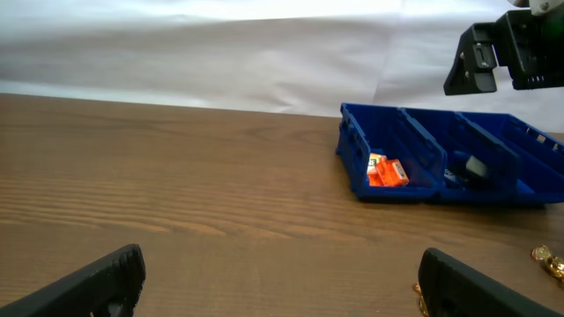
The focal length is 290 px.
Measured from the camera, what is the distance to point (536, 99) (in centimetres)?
60.0

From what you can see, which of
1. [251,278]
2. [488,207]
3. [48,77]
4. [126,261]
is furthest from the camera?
[48,77]

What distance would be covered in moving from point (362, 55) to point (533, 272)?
417mm

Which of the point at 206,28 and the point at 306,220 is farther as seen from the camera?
the point at 206,28

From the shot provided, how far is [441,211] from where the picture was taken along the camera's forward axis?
1.261 ft

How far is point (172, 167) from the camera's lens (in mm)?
425

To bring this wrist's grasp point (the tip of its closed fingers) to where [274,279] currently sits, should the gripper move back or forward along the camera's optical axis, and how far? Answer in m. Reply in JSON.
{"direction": "forward", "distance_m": 0.184}

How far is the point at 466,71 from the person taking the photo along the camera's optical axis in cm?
29.1

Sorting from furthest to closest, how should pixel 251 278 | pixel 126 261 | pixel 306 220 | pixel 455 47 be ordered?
pixel 455 47 → pixel 306 220 → pixel 251 278 → pixel 126 261

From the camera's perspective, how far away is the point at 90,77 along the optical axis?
0.595 m

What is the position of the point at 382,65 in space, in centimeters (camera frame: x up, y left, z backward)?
(18.3, -20.9, -55.7)

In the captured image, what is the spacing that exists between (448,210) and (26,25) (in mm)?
806

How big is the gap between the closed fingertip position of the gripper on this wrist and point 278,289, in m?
0.196

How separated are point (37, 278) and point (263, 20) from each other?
1.615 feet

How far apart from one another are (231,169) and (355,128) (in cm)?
19.2

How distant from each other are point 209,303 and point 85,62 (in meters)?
0.567

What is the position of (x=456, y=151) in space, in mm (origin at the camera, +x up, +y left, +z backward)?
(14, -295, -464)

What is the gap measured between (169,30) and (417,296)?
0.575m

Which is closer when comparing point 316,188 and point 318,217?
point 318,217

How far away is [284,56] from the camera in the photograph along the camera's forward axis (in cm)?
55.7

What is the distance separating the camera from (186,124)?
0.547m

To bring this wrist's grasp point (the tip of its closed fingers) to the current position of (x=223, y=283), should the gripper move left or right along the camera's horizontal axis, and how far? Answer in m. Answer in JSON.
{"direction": "left", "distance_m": 0.050}

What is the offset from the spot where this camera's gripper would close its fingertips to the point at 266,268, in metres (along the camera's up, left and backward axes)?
(-0.075, 0.010, -0.194)

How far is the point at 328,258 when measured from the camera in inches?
12.05

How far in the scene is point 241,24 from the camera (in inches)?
20.84

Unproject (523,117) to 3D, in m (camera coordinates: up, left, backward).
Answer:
(0.092, -0.546, -0.625)

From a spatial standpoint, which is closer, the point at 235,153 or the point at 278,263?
the point at 278,263
